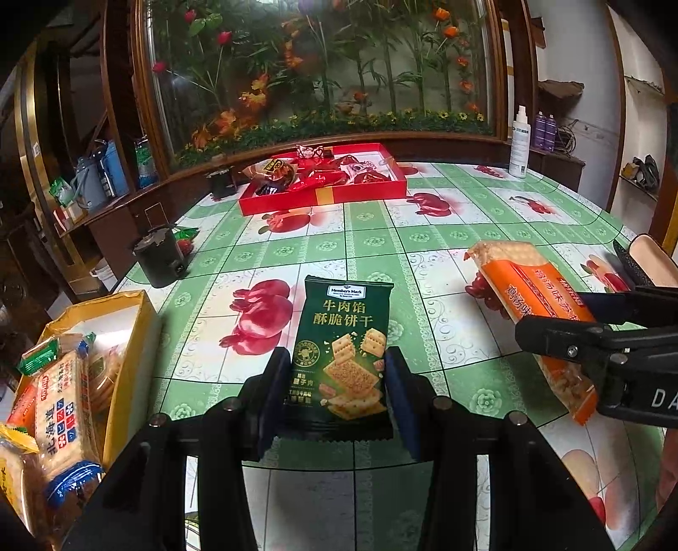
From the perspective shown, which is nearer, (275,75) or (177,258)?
(177,258)

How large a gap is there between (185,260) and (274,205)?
0.159m

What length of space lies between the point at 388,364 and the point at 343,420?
0.105 ft

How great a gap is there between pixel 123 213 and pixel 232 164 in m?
0.661

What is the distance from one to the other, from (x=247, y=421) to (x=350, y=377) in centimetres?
5.5

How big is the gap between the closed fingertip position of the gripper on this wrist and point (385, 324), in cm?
2.9

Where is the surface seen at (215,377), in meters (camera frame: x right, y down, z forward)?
(-0.091, 0.068, 0.170)

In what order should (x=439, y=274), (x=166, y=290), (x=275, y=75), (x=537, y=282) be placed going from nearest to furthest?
1. (x=537, y=282)
2. (x=439, y=274)
3. (x=166, y=290)
4. (x=275, y=75)

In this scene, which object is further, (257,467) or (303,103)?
(303,103)

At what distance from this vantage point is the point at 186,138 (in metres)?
1.035

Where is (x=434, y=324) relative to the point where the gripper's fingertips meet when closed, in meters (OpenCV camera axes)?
(0.074, -0.005, 0.056)

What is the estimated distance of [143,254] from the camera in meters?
0.240

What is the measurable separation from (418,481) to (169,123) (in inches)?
62.33

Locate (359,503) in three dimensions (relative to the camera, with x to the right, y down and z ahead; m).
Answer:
(0.012, 0.112, 0.099)

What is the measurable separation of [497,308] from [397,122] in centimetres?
119.7

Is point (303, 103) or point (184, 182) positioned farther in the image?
point (184, 182)

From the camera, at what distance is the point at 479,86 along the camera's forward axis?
0.928 m

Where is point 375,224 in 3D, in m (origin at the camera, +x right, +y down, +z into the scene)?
(0.049, -0.077, 0.320)

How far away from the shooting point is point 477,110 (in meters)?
0.999

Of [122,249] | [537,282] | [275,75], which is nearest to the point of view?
[537,282]

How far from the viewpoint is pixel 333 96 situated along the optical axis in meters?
1.001

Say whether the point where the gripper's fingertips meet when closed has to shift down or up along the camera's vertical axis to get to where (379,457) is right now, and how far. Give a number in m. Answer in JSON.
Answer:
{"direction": "down", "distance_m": 0.059}

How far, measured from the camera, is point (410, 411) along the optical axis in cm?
7.6

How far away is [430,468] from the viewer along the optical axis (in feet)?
0.354

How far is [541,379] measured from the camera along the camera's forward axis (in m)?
0.131

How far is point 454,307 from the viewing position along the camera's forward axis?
197 mm

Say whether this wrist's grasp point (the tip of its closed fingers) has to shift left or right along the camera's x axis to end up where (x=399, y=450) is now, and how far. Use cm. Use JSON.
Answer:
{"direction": "right", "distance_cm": 3.5}
